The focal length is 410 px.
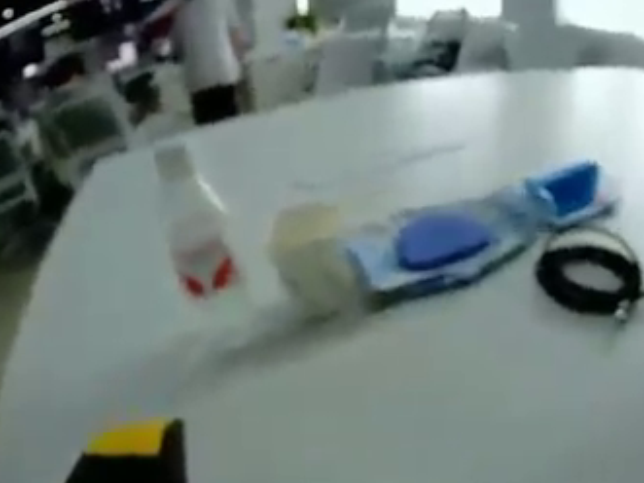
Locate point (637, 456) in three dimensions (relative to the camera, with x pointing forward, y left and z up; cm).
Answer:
(18.1, -19.3, -14.1)

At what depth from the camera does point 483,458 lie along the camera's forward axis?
21.8cm

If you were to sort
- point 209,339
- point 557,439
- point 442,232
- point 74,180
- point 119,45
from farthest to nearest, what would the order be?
point 119,45, point 74,180, point 442,232, point 209,339, point 557,439

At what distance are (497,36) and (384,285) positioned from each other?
229.6 cm

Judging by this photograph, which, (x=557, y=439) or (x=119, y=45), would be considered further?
(x=119, y=45)

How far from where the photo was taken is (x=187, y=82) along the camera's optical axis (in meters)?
2.61

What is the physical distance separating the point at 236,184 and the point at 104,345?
361mm

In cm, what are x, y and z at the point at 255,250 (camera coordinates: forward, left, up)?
(47.9, 7.7, -1.0)

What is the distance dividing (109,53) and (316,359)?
329.1 cm

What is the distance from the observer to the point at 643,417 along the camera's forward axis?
202mm

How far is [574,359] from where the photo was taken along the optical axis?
0.26 meters

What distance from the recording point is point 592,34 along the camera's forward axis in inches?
80.23

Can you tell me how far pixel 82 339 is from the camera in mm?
382

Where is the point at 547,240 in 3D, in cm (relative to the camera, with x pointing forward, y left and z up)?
(40.1, -24.2, 0.2)

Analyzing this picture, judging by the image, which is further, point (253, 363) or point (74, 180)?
point (74, 180)

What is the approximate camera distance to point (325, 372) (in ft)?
1.01

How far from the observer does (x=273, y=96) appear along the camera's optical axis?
10.216 ft

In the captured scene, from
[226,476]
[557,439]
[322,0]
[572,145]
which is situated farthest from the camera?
[322,0]

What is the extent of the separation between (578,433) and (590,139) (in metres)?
0.65

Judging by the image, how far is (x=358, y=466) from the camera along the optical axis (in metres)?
0.23

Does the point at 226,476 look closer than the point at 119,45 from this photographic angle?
Yes

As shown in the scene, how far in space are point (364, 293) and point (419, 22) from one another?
3.71 metres

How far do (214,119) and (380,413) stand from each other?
9.169 ft
